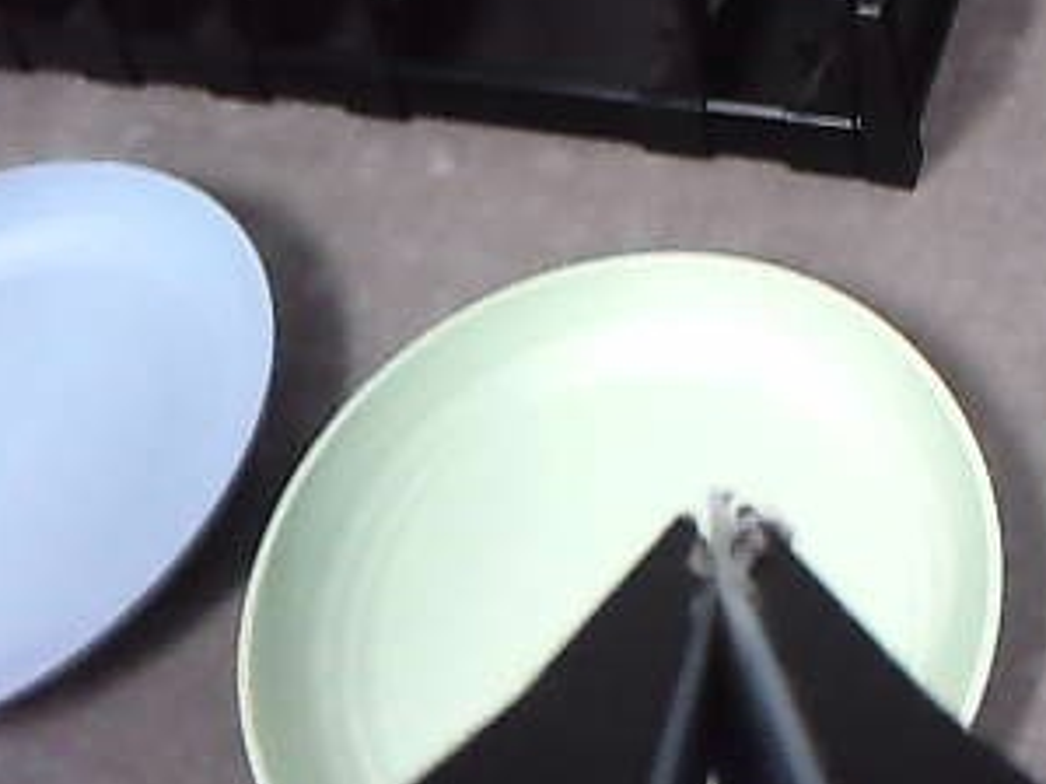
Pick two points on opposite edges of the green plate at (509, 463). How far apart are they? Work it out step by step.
Physical size ~ 20.1 cm
Edge pixels: (249, 593), (977, 452)
Size in pixels = sqrt((977 - 249)**2 + (593 - 452)**2) = 742 px
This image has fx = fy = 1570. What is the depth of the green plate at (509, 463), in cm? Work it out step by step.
Distance from the camera = focal length * physical size / size in pixels = 1570 * 20.1 / 742 = 42.5 cm
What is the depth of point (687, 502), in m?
0.440
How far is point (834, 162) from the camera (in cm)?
49.3
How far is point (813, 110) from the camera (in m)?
0.485
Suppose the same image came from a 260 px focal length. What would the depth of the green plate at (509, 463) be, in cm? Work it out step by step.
Distance from the camera = focal length * physical size / size in pixels = 260 * 20.1 / 742 = 7.0 cm
